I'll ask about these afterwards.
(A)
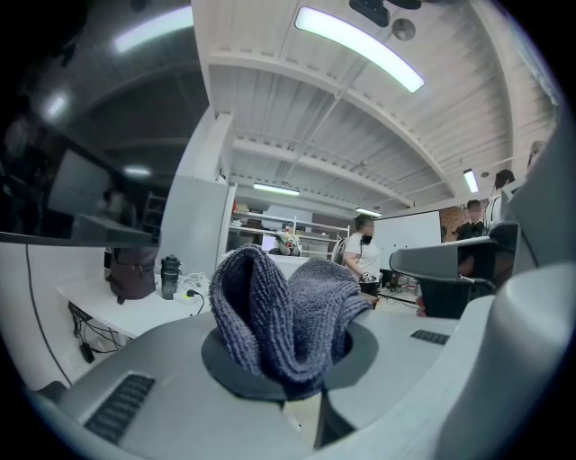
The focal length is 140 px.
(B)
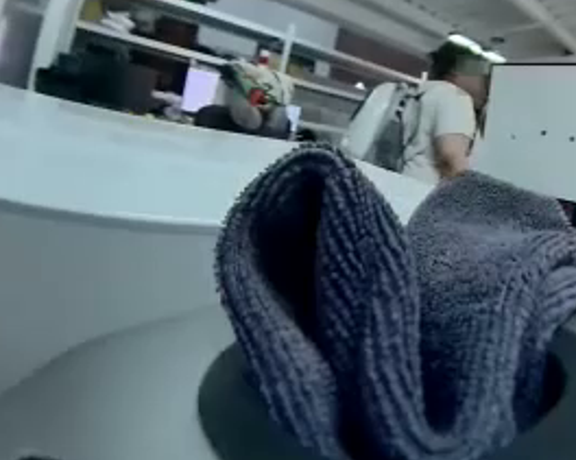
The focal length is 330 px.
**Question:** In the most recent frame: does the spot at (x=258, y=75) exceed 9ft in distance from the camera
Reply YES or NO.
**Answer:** NO.

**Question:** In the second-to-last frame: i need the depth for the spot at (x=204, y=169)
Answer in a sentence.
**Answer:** The distance between the camera and the spot at (x=204, y=169) comes out to 4.8ft.

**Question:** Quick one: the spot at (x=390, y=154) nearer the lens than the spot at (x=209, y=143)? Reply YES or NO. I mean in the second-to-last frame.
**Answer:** NO.

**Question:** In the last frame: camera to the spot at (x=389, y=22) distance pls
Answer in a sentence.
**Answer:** The spot at (x=389, y=22) sits 12.3ft from the camera.

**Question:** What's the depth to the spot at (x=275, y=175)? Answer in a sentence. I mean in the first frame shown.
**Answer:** The spot at (x=275, y=175) appears at a camera distance of 11.6ft.

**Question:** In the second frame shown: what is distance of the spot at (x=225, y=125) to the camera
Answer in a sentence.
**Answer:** Measured from the camera, the spot at (x=225, y=125) is 5.3ft away.

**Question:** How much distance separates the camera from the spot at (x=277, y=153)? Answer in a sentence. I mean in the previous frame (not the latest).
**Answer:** The range from the camera to the spot at (x=277, y=153) is 7.9ft.

